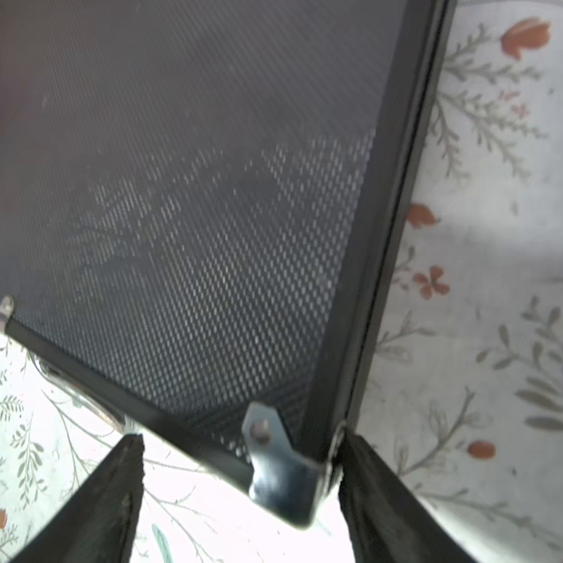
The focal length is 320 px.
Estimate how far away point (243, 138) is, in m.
0.108
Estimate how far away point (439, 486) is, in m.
0.112
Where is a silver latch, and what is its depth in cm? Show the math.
Position in the image: (290, 477)
Opposite edges: (249, 494), (294, 450)
Size in the image = √((294 - 249)² + (494 - 450)²) = 63 px
Real size ≈ 1.9 cm
Depth = focal length · real size / size in the image = 320 · 1.9 / 63 = 9.7 cm
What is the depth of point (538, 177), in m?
0.114
